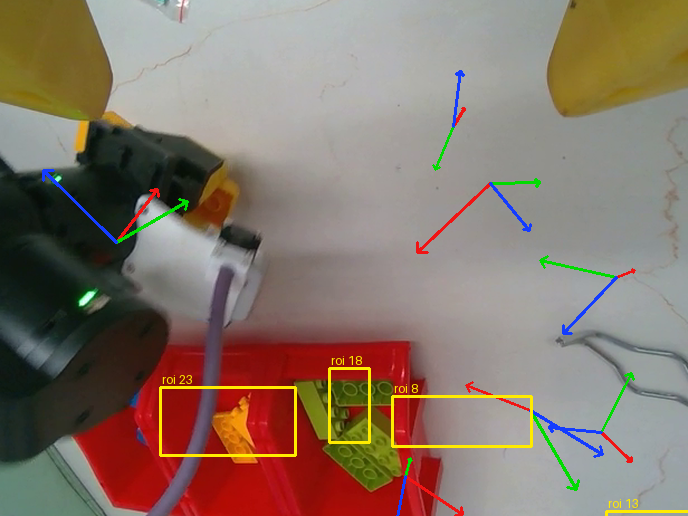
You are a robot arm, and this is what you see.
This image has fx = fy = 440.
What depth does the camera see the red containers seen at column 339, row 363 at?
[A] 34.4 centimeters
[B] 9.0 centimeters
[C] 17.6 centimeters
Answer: [A]
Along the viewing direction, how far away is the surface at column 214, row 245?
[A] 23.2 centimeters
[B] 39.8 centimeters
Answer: [A]
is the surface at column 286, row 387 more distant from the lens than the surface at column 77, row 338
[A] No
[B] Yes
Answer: [B]
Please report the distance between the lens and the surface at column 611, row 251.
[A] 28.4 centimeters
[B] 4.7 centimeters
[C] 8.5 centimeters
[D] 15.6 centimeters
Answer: [A]
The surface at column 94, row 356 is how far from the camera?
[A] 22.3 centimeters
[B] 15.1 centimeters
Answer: [B]
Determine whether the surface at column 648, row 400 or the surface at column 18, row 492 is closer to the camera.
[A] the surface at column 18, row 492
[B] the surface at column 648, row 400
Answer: [B]
